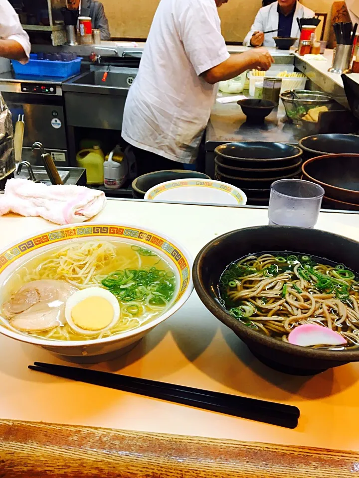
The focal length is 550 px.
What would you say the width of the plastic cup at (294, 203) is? Approximately 3.0 inches.
